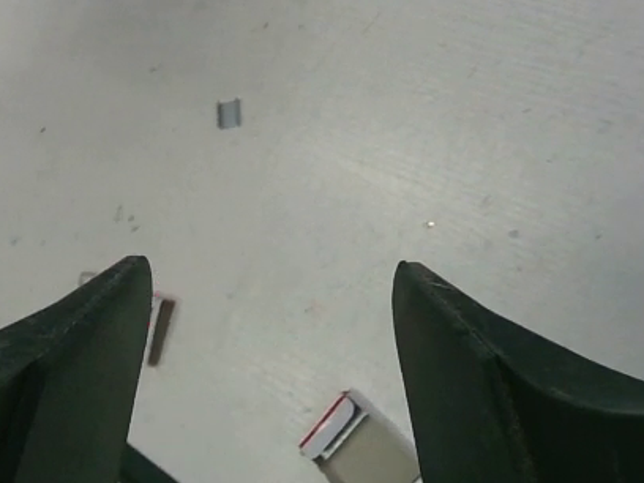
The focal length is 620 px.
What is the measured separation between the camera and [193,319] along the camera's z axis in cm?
37.0

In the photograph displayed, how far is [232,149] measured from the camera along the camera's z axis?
376 mm

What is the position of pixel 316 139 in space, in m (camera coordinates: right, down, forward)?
(-0.003, -0.059, 0.359)

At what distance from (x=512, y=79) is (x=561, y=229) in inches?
3.24

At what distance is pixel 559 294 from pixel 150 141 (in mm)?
259

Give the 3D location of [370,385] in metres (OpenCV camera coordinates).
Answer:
(0.024, 0.074, 0.331)

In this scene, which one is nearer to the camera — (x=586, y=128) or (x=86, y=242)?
(x=586, y=128)

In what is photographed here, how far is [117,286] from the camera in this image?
121 millimetres

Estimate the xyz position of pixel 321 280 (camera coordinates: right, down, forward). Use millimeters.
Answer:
(-1, 21, 347)

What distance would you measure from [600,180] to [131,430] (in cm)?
29.5

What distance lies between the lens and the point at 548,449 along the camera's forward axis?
70 millimetres

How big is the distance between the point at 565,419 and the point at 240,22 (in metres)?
0.36

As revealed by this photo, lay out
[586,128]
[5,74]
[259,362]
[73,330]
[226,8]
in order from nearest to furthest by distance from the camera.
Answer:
1. [73,330]
2. [586,128]
3. [259,362]
4. [226,8]
5. [5,74]

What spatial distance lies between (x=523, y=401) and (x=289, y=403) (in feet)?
0.92

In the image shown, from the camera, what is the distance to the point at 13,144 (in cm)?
43.8

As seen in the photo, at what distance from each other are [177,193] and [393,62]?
0.15 m

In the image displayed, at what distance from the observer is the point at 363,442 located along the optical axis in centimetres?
32.6

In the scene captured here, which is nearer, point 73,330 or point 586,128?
point 73,330

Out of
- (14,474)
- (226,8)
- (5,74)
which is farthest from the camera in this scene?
(5,74)

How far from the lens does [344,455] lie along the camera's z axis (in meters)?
0.33

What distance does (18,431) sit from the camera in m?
0.07

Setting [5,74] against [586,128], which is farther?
[5,74]

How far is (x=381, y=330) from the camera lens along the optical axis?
33.3 cm
